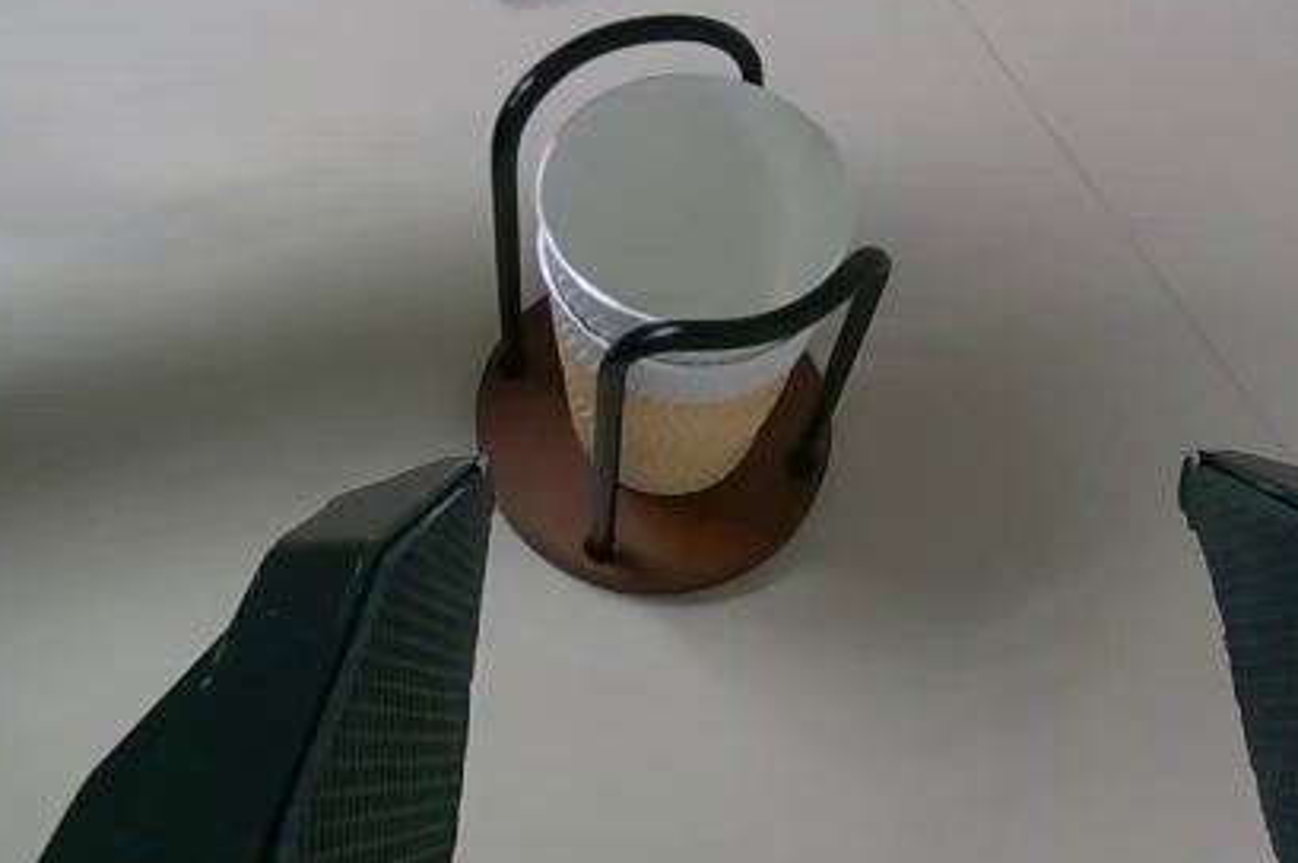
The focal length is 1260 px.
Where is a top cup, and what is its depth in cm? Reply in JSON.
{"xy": [699, 198], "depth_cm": 28.1}
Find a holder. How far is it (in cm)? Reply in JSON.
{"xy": [642, 540], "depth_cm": 35.6}
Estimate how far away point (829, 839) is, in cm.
32.8
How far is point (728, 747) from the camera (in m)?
0.338
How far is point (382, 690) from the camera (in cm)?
7.3
